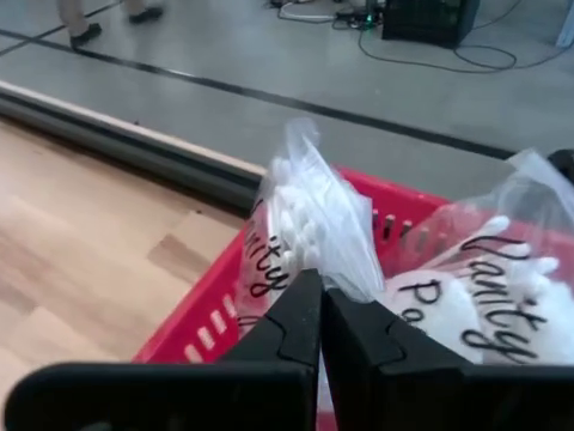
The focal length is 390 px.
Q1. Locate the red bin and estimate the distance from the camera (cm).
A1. (199, 323), 12 cm

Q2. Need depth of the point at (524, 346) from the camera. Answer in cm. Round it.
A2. 10

